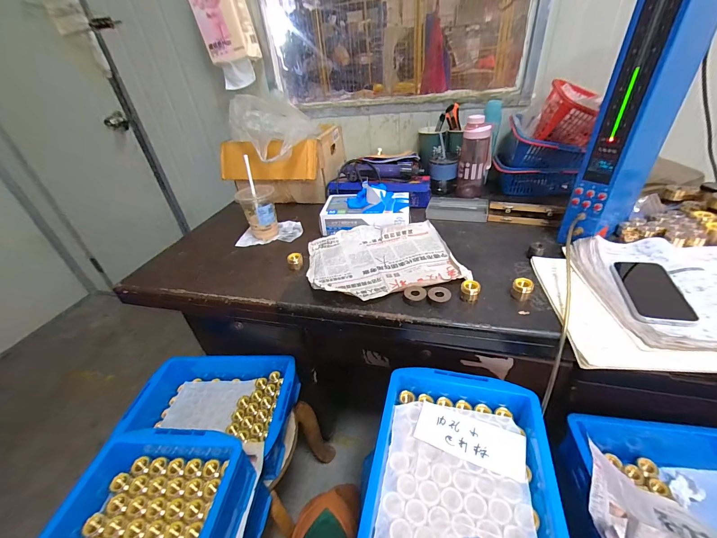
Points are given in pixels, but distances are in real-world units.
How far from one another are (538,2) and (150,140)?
131.5cm

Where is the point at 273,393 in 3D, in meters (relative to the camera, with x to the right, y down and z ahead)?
(-0.201, 0.295, 0.722)

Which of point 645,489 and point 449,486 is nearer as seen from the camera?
point 449,486

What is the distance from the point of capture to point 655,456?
57.5 centimetres

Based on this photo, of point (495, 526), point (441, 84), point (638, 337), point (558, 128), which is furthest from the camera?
point (441, 84)

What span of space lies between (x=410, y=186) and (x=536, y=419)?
60.2 cm

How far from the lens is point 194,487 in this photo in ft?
1.578

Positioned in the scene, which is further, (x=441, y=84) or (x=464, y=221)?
(x=441, y=84)

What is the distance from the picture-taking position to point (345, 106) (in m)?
0.983

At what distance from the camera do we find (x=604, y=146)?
536 mm

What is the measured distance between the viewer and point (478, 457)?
472 millimetres

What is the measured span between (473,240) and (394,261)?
0.642 ft

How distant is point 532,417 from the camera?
469mm

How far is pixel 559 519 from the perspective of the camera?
368 mm

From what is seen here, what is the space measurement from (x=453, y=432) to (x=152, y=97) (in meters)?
1.335

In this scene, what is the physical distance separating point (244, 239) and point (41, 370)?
44.7 centimetres

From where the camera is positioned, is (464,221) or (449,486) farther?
(464,221)

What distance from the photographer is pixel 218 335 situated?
0.796 metres

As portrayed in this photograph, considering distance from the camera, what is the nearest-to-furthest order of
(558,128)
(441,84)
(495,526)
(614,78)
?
(495,526) < (614,78) < (558,128) < (441,84)

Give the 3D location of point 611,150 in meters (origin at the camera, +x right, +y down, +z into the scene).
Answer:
(0.441, -0.208, 0.531)

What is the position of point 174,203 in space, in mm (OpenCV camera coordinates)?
(-852, -301, 1408)

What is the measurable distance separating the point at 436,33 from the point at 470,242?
7.749ft

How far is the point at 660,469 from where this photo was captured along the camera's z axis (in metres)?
0.560
